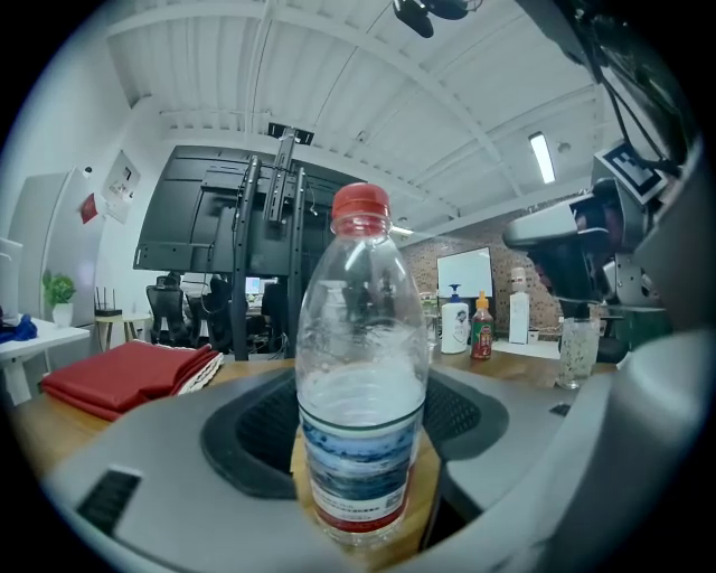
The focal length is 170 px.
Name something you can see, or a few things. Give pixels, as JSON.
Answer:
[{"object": "bottle", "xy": [361, 368]}]

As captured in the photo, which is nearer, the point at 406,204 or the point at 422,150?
the point at 422,150

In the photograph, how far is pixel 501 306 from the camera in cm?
290.9

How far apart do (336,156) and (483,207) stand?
3.81 meters

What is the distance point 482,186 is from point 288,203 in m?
3.88

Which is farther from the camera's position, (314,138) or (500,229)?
(500,229)

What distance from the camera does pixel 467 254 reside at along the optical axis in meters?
3.11

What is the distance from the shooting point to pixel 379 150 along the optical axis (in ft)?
7.02

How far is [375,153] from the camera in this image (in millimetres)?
2213

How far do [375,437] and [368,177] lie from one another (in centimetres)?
306.6

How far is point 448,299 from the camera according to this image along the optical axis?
362.1cm

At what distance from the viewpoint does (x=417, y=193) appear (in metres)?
3.06

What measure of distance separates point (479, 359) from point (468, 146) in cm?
299.2

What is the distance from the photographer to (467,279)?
3.09 m

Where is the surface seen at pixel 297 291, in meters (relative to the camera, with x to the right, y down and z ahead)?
(-0.246, 0.033, 0.660)

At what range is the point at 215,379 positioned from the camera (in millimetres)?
250

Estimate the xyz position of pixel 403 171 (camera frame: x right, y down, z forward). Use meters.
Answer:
(0.809, -1.983, 2.620)
